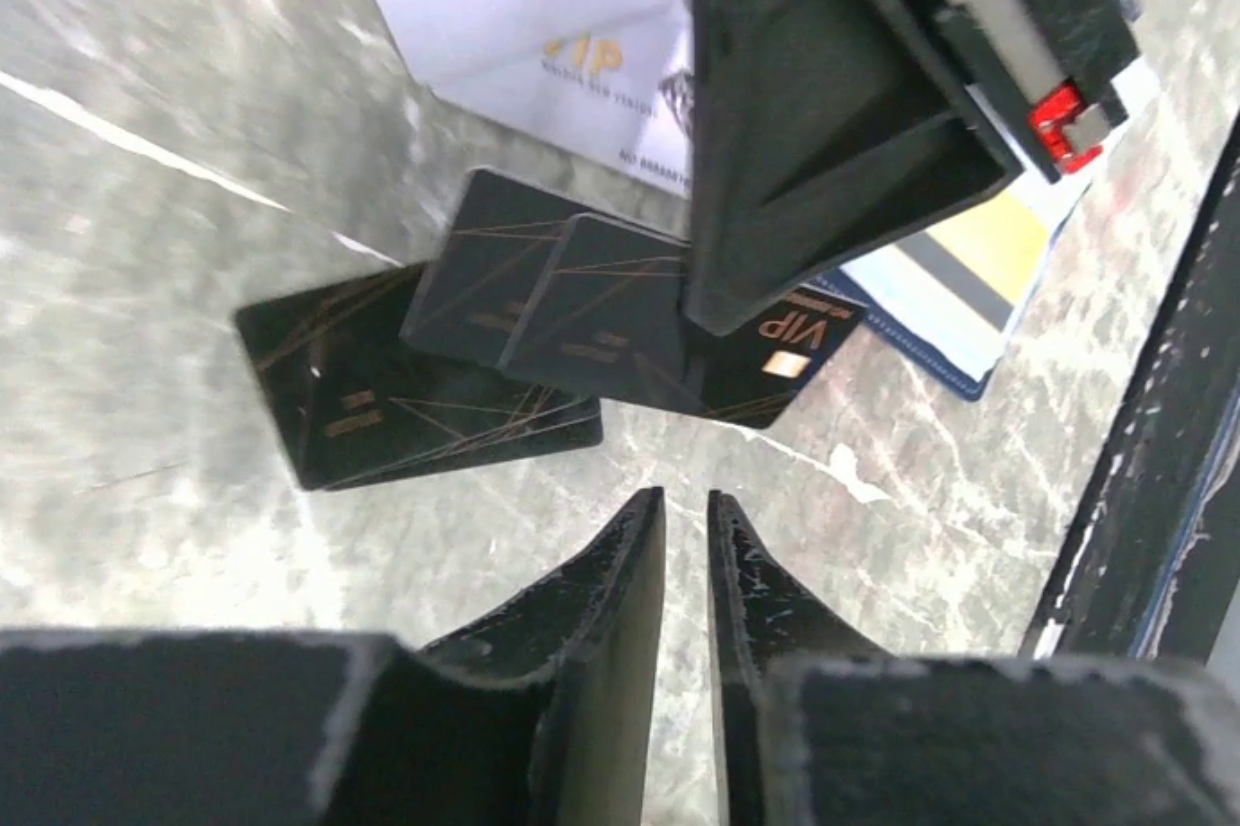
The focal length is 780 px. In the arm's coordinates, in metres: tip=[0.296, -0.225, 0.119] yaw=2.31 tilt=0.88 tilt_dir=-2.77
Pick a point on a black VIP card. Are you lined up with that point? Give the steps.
Black VIP card: at (605, 342)
Where the gripper would land if lowered straight down: (563, 443)
Error right in the image ≈ -0.002 m
Error up in the image ≈ 0.032 m
Image right, in the arm's axes = (cos(yaw), sin(yaw)) = (cos(2.31), sin(2.31)) = (-0.674, 0.739)
Image up, in the arm's axes = (-sin(yaw), cos(yaw)) = (-0.739, -0.674)
Move = error right × image right + error up × image up = -0.002 × (-0.674, 0.739) + 0.032 × (-0.739, -0.674) = (-0.022, -0.023) m
Goal = tip + move = (0.296, -0.225) + (-0.022, -0.023) = (0.274, -0.248) m
Distance to move = √((-0.022)² + (-0.023)²) = 0.032 m
Lined up (within 0.02 m)? 0.032 ≥ 0.02, so no
